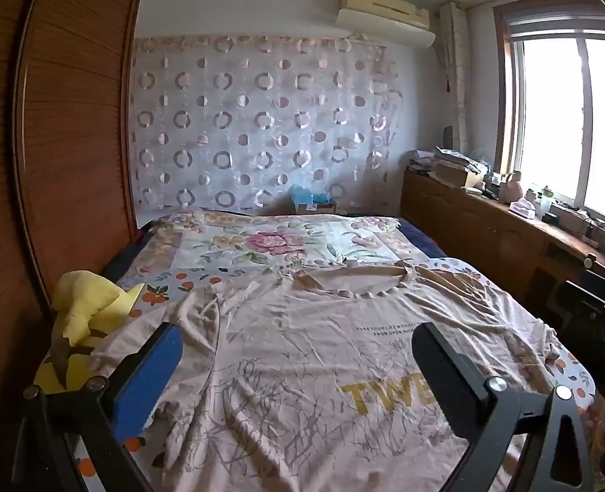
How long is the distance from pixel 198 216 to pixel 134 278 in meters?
0.674

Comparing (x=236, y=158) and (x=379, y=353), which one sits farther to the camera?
(x=236, y=158)

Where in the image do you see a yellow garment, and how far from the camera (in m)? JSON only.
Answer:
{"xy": [89, 307], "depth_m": 0.390}

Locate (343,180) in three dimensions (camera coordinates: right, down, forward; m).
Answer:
(0.331, -0.524, 2.163)

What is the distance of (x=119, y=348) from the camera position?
255 mm

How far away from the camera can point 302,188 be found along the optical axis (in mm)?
2128

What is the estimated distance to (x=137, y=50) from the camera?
1.404 m

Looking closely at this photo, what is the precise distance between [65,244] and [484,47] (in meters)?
2.703

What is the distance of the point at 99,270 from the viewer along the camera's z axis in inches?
31.86

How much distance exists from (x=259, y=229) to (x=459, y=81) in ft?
6.203

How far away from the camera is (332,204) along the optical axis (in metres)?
2.043

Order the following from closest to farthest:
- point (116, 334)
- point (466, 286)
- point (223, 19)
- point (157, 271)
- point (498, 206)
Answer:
point (116, 334) < point (466, 286) < point (157, 271) < point (498, 206) < point (223, 19)

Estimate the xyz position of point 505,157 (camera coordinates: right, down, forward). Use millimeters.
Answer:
(1498, -654, 1538)

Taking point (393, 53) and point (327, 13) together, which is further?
point (393, 53)

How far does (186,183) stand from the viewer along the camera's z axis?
1914 millimetres

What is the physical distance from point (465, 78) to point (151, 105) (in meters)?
2.415

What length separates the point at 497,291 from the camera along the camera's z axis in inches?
17.07

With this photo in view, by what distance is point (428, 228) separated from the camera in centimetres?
194.6
